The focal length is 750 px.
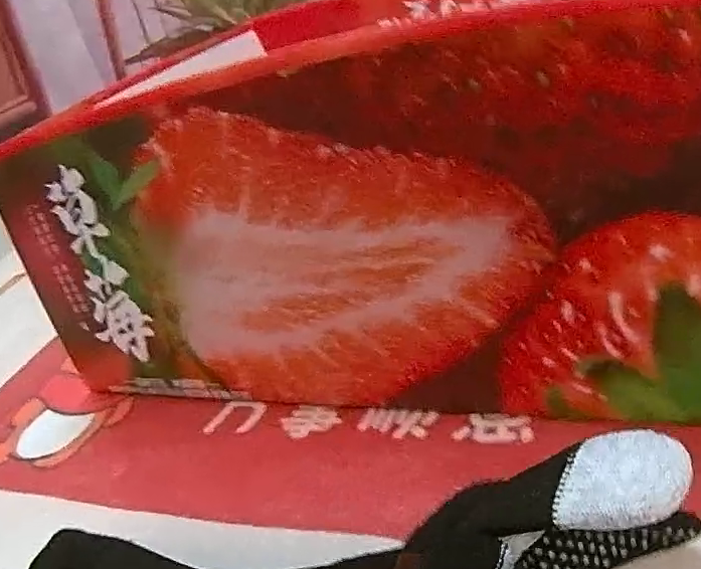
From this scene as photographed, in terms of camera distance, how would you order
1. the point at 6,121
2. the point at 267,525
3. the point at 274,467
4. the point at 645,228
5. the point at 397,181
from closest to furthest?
the point at 645,228 → the point at 397,181 → the point at 267,525 → the point at 274,467 → the point at 6,121

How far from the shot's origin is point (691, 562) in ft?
0.54

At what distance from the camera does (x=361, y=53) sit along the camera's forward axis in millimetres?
197

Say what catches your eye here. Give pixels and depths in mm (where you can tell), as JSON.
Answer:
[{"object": "glove", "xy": [485, 553]}, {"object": "open strawberry box", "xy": [394, 241], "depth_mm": 224}]

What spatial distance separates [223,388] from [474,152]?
0.16 m

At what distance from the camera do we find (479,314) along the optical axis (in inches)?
8.81

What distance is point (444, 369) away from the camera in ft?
0.79

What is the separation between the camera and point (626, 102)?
0.17 metres

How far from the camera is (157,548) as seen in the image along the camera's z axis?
0.783 ft

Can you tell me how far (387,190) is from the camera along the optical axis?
0.22 meters

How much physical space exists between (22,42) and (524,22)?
905mm

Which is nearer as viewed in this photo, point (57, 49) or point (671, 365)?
point (671, 365)

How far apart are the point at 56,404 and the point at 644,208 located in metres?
0.30

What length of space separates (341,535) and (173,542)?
6.3cm

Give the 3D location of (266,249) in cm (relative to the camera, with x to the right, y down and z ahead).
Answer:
(-2.8, -1.2, 25.0)

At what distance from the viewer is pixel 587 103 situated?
175mm

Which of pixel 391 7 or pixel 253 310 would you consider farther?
pixel 391 7

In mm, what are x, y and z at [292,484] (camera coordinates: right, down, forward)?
(-21, 67, 248)
